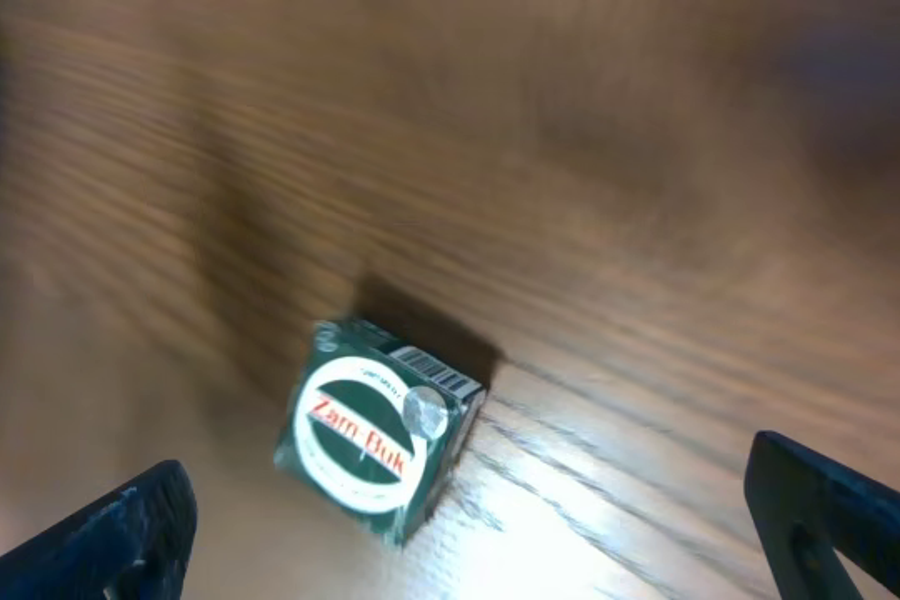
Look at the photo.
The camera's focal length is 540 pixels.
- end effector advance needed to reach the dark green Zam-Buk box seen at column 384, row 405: 8.4 cm
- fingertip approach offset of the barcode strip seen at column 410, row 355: 9.8 cm
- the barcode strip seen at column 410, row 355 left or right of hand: left
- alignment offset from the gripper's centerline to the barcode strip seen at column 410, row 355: 1.7 cm to the left; 2.9 cm down
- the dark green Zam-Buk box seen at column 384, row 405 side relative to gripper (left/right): left
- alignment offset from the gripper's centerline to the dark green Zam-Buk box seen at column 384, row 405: 2.5 cm to the left; 4.2 cm down
